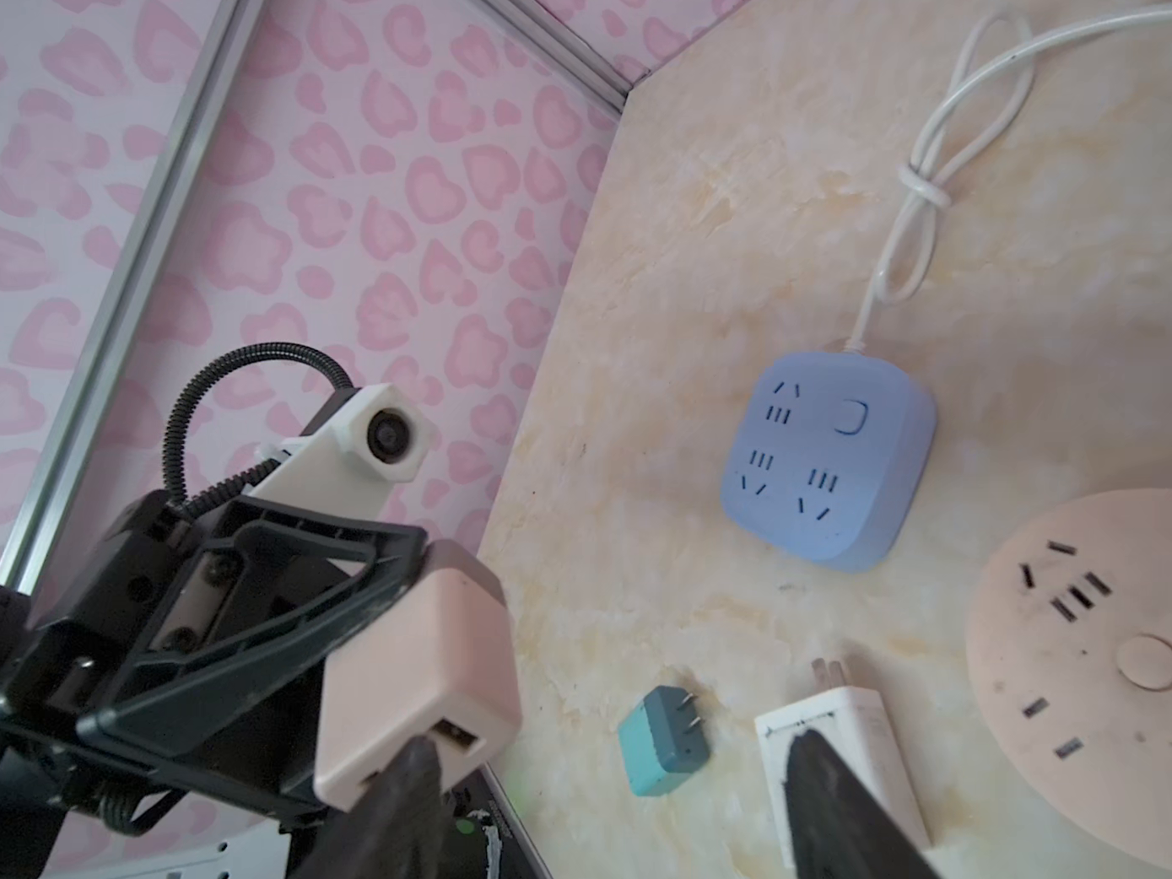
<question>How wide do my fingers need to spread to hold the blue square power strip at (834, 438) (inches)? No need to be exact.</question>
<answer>4 inches</answer>
